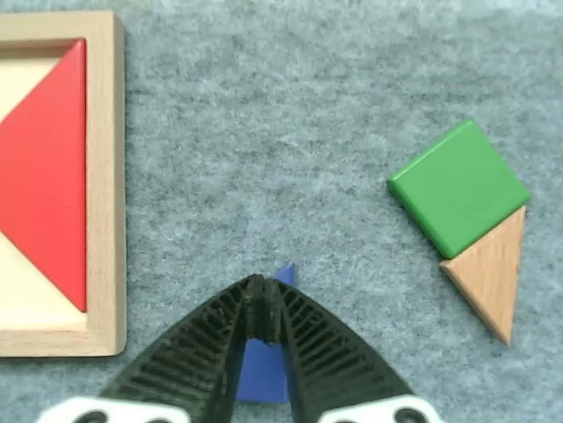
The wood-coloured triangle at [492, 274] is at a depth of 0.135m.
From the wood-coloured triangle at [492, 274] to the spot at pixel [138, 369] it is 0.113m.
The estimated depth of the green square at [457, 187] from the camera is 0.135m.
Relative to the camera, the spot at pixel [386, 284] sits at a depth of 0.143m.
